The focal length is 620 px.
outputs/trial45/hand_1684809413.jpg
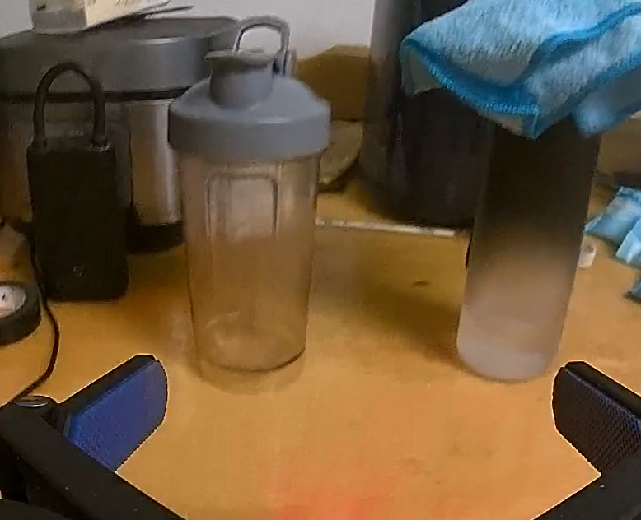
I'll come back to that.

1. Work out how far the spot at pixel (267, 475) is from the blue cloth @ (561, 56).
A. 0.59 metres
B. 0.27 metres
B
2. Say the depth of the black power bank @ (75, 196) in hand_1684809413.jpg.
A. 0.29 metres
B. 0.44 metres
B
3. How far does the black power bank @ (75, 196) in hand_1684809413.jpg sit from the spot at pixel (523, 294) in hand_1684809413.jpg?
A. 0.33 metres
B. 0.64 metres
A
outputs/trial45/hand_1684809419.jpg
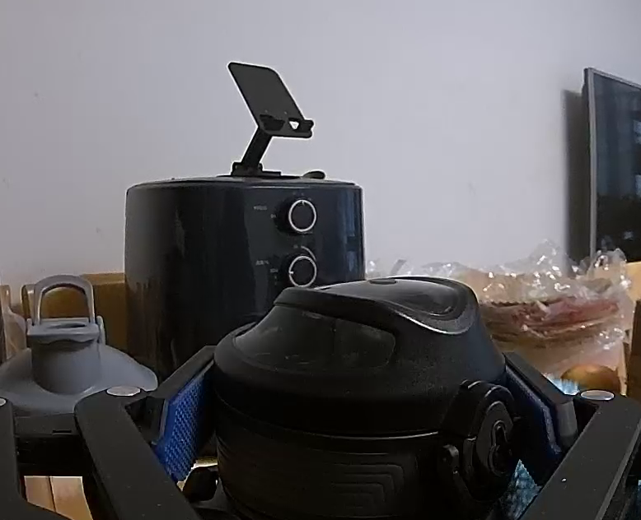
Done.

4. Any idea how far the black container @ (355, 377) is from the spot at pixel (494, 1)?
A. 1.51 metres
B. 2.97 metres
A
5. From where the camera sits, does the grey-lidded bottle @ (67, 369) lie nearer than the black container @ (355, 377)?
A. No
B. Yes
A
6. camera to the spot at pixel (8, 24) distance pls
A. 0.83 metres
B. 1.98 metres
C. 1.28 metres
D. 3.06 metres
A
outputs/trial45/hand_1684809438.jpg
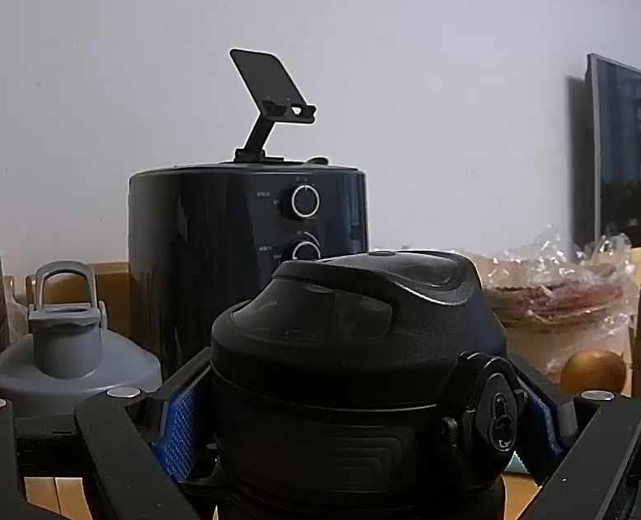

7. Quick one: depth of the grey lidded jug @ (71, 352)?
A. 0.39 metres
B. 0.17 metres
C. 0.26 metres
C
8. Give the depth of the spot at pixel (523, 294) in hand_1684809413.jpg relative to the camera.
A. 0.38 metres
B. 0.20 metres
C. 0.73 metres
A
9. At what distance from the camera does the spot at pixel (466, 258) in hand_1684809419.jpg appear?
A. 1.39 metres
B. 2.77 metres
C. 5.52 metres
A
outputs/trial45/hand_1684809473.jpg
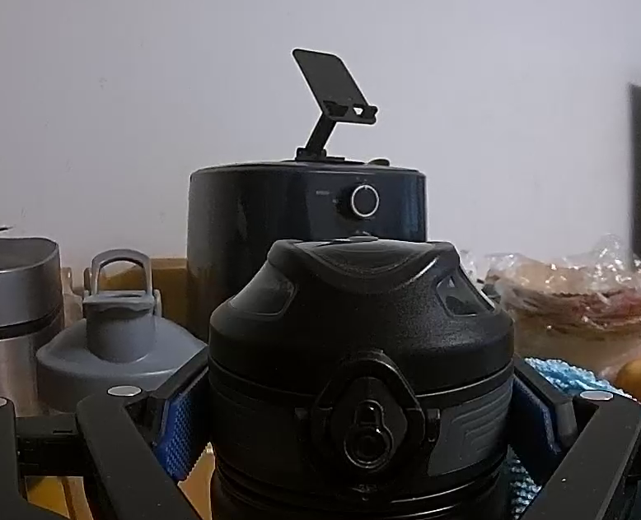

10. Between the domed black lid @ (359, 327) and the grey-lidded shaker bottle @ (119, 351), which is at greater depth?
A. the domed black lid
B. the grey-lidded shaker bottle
B
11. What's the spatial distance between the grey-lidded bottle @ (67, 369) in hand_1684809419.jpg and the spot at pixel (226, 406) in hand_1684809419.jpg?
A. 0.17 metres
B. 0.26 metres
A
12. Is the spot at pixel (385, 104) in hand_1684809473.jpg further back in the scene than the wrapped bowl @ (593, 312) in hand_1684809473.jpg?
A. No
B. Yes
B
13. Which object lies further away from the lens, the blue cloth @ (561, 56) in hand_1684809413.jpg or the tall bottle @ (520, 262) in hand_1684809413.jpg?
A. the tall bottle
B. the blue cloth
A
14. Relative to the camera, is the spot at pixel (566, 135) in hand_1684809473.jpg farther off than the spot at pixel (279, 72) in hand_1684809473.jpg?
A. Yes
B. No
A
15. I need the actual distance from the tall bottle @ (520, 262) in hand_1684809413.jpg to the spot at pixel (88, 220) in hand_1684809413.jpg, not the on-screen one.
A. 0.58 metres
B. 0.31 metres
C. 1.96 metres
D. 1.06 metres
B
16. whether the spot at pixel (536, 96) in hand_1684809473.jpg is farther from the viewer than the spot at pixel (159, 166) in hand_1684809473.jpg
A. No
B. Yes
B
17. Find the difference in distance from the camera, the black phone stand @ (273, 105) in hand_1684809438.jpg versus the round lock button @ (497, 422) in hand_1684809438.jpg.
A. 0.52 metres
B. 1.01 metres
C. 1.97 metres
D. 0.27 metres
A
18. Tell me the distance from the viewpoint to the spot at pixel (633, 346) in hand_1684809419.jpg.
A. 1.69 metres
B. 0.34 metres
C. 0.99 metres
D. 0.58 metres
D
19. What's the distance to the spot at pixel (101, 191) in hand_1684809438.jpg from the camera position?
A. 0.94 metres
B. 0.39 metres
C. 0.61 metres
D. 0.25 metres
A
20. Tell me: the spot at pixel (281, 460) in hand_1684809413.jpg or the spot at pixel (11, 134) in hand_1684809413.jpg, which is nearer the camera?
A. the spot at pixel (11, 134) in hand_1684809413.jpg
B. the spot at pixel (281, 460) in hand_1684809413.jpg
B
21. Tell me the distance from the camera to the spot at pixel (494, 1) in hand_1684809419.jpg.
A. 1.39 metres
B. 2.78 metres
A
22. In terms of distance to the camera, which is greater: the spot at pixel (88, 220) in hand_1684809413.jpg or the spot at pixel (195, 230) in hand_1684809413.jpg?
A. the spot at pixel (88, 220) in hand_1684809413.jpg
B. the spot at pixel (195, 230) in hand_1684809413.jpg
A
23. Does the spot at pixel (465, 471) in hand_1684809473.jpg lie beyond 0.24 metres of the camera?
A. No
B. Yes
A
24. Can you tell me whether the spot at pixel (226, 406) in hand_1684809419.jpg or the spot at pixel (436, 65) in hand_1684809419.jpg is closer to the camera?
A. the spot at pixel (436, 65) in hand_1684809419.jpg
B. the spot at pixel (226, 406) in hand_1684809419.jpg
B
